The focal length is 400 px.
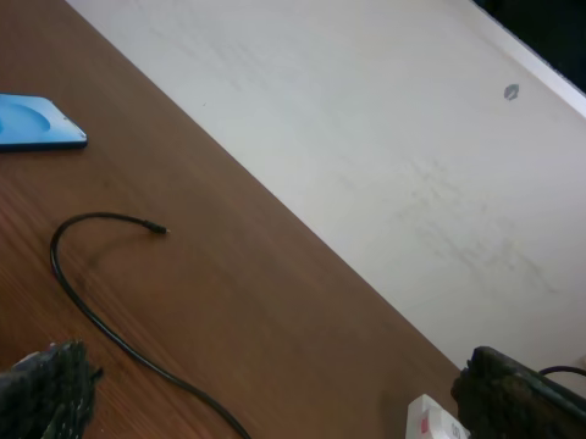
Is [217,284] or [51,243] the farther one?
[217,284]

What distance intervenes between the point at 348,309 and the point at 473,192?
0.24 meters

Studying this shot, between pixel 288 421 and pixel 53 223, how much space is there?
0.25 meters

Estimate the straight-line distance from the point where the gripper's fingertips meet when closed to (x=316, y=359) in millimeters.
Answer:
336

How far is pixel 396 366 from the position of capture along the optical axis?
1.664 ft

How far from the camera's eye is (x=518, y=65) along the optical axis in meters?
0.51

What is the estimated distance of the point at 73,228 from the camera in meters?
0.32

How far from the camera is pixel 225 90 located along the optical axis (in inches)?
25.23

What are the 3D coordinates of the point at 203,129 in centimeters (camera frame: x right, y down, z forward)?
(-15.3, -15.3, 66.9)

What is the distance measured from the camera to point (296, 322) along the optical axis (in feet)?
1.43

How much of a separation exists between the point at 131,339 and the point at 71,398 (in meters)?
0.21

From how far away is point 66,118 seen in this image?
16.27 inches

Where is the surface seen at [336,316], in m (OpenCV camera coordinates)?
(0.054, 0.122, 0.503)

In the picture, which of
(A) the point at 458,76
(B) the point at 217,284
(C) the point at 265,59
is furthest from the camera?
(C) the point at 265,59

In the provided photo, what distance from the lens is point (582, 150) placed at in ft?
1.69

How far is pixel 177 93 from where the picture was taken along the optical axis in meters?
0.67

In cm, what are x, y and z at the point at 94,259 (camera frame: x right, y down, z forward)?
(-16.0, 3.2, 31.4)

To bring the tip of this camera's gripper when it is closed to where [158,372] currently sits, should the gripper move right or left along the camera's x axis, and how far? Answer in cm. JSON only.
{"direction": "left", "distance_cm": 9.2}

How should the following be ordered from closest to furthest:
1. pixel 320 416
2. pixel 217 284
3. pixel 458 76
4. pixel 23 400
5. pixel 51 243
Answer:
1. pixel 23 400
2. pixel 51 243
3. pixel 320 416
4. pixel 217 284
5. pixel 458 76

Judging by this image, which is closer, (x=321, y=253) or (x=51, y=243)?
(x=51, y=243)

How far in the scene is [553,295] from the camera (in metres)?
0.57

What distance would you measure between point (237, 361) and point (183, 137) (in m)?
0.38

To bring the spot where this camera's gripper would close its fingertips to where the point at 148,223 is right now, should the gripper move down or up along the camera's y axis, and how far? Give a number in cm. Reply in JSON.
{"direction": "up", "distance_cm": 3.0}

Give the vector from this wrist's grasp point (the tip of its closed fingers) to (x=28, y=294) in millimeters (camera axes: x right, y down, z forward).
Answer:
(-172, 15, 160)

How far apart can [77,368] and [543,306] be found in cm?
64.5

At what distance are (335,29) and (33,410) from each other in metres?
0.59
